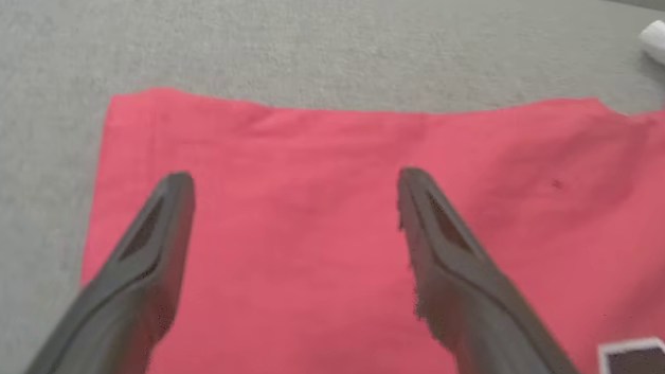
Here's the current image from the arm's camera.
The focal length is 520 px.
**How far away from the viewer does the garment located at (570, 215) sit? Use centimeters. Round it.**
About 19 centimeters

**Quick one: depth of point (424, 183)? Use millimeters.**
About 100 millimeters

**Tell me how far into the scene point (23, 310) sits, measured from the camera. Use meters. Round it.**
About 0.14 meters

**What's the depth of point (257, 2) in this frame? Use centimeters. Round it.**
About 26 centimeters

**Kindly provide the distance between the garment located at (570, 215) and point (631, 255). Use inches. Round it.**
About 1 inch

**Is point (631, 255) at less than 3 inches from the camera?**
No

